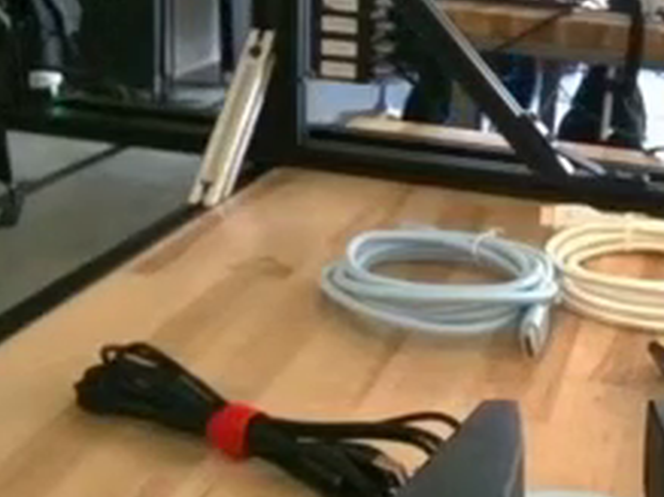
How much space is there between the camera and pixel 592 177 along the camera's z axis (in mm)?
729

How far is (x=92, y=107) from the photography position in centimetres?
90.7

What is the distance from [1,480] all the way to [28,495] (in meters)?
0.02

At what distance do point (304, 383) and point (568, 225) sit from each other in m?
0.26

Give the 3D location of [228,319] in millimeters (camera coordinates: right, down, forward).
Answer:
(-52, 39, 543)

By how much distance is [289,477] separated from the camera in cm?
40.4

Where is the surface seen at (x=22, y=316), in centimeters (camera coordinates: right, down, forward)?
(-15.6, 3.6, 54.5)

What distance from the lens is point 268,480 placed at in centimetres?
40.3

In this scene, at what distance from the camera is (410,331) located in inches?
20.94

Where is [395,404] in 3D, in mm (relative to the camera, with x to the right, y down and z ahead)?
(31, 73, 458)

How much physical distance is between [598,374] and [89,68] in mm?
584

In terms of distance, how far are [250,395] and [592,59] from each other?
4.929 feet

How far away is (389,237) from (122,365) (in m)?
0.21

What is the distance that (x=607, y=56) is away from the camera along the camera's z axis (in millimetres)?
1797

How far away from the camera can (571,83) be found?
195.3 cm

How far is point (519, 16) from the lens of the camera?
178.2 cm

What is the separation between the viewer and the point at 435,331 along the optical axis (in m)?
0.51
